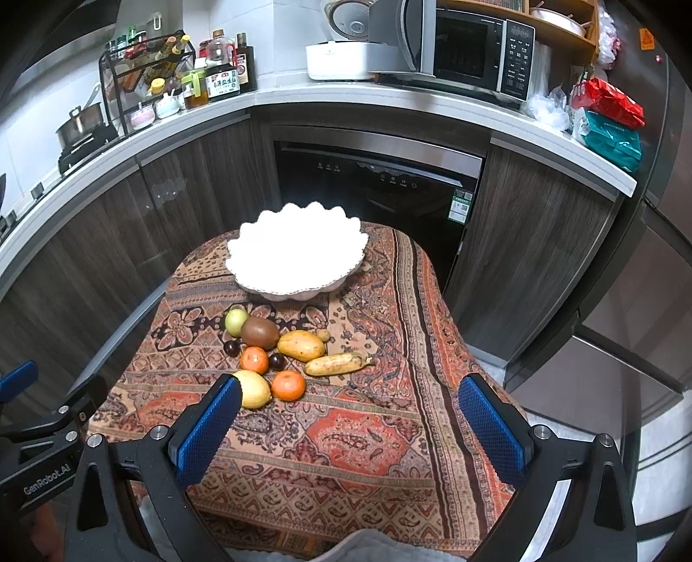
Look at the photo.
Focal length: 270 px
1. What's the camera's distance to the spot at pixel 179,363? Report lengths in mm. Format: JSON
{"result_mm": 390}
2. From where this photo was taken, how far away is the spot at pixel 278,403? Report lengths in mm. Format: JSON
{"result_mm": 358}
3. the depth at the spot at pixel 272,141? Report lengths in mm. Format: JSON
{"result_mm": 681}
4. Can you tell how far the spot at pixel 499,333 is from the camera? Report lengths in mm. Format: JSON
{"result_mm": 764}
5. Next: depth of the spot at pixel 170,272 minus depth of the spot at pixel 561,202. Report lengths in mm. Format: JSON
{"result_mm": 196}
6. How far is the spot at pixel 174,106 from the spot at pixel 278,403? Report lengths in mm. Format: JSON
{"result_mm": 933}
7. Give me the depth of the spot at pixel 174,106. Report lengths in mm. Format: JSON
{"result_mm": 556}
